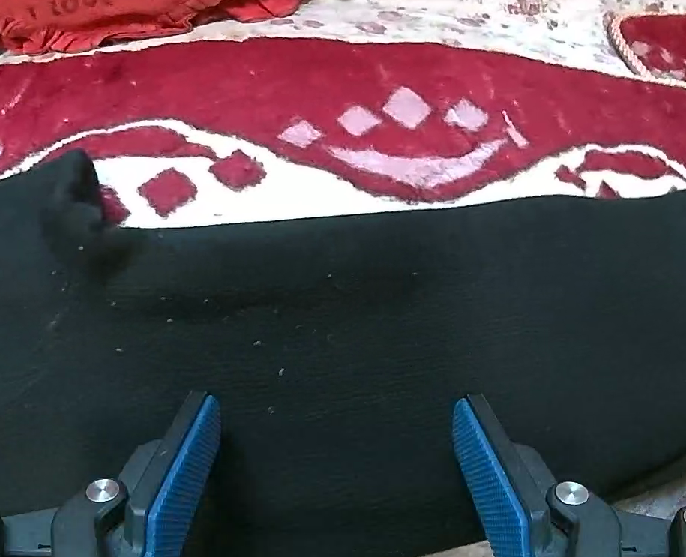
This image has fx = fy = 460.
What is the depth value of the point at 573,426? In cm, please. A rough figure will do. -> 13 cm.
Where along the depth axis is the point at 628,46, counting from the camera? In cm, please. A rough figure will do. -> 37 cm.
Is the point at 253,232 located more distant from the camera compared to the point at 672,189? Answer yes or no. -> No.
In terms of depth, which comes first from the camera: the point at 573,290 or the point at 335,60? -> The point at 573,290.
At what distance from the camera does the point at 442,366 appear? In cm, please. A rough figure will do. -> 14 cm.
